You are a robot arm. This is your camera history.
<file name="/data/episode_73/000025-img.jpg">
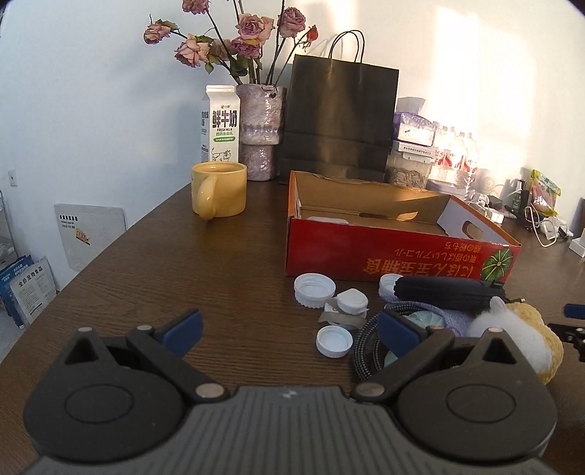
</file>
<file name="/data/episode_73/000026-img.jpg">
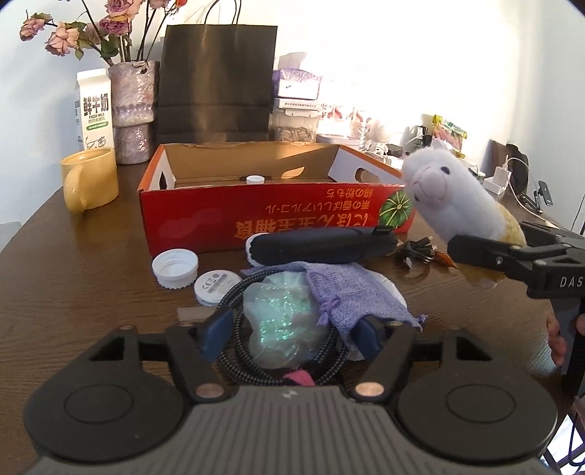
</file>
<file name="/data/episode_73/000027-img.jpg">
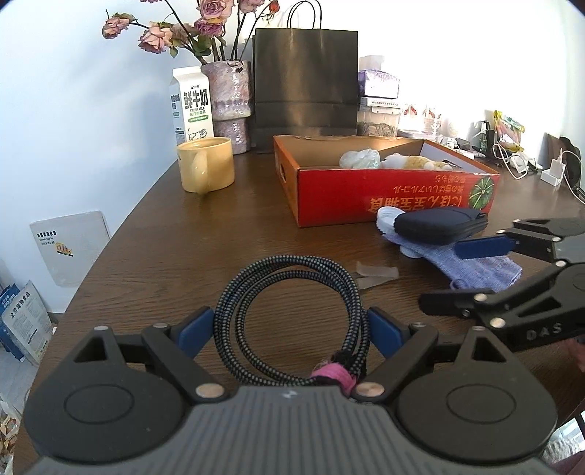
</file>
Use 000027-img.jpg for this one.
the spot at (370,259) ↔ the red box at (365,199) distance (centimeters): 8
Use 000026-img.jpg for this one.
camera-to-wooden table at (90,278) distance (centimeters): 21
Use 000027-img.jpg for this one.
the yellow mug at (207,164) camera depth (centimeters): 38
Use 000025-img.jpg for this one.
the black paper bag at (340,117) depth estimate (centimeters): 59
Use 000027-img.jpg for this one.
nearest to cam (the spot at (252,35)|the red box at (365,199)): red box at (365,199)
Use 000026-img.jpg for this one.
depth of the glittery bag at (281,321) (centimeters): 14
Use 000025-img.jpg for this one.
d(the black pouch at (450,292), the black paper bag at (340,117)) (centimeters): 51
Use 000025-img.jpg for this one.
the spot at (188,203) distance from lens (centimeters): 49
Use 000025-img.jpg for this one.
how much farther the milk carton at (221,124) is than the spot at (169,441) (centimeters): 51
